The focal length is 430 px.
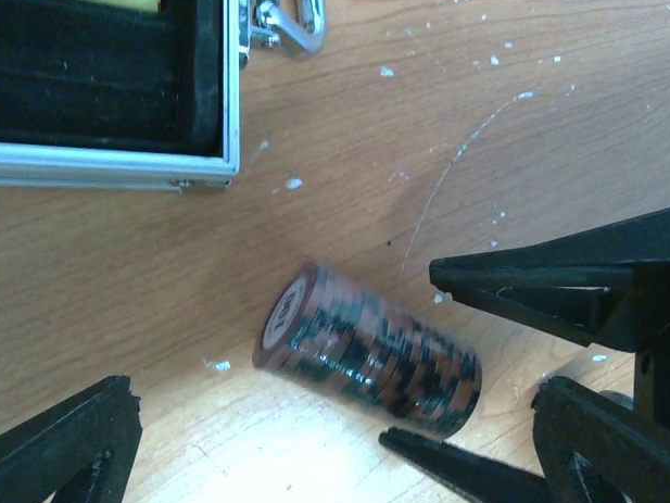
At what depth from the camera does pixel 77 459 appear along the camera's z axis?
0.073m

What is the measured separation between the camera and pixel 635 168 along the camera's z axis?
0.245 metres

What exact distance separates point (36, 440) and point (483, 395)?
17.4 cm

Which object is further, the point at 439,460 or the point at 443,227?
the point at 443,227

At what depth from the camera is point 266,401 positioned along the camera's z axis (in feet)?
0.505

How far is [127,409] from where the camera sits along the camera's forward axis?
9.0 cm

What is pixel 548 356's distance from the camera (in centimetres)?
20.8

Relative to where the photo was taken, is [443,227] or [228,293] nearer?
[228,293]

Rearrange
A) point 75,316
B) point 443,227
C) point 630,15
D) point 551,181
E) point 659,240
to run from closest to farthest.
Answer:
point 659,240 → point 75,316 → point 443,227 → point 551,181 → point 630,15

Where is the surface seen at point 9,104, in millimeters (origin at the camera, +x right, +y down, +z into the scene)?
(-98, -44, 125)

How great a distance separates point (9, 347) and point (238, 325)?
69 mm

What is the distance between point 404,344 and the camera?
0.133 meters

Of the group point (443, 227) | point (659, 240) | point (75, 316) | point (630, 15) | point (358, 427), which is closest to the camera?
point (659, 240)

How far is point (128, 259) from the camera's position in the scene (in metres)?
0.140

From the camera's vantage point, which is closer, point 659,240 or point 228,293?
point 659,240

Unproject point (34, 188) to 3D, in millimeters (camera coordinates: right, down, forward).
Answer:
(-95, -20, 131)

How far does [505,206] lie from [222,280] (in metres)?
0.137

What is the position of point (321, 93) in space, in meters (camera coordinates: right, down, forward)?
(-0.005, -0.064, 0.172)

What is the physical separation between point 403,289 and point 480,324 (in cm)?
4.3

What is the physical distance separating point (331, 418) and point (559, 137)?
0.183 m

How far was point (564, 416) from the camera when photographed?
3.27 inches

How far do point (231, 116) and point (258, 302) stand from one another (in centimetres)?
6.6

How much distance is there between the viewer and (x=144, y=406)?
0.455 feet
